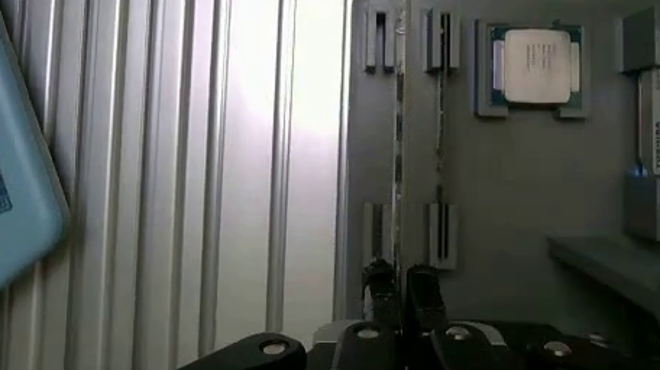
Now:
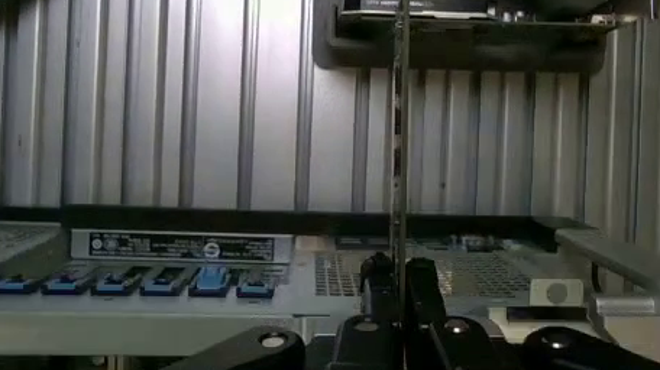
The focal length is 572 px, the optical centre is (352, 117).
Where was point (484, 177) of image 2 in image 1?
out of view
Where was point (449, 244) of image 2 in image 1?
out of view
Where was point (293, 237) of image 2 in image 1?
out of view
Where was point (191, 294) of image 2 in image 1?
out of view
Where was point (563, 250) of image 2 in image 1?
out of view
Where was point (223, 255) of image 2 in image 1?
out of view
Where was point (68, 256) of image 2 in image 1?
out of view
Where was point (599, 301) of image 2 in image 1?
out of view
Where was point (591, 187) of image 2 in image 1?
out of view
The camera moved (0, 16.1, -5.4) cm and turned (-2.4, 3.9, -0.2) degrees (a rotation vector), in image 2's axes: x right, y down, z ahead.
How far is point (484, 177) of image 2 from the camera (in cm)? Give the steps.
Same point in image 1: out of view, so can't triangulate
Depth by eye ≈ 39.9 cm
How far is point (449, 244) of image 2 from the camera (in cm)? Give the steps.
Same point in image 1: out of view, so can't triangulate
Depth by eye ≈ 36.4 cm
